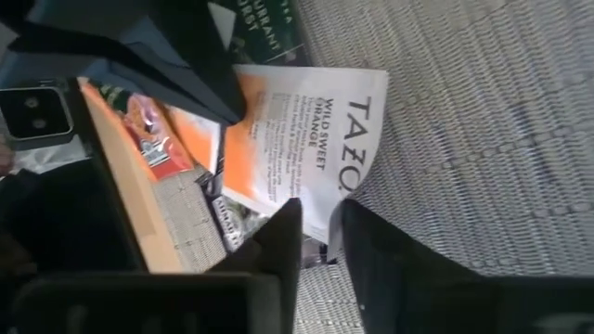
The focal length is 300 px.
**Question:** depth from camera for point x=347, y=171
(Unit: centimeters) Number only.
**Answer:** 9.9

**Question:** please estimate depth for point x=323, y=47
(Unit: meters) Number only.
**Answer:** 0.104

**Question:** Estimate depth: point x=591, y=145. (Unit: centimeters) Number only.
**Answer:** 6.8

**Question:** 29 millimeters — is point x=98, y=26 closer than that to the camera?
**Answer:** No

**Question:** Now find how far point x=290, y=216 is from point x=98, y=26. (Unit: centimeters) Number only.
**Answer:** 6.8

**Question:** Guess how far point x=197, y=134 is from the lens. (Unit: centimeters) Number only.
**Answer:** 14.4

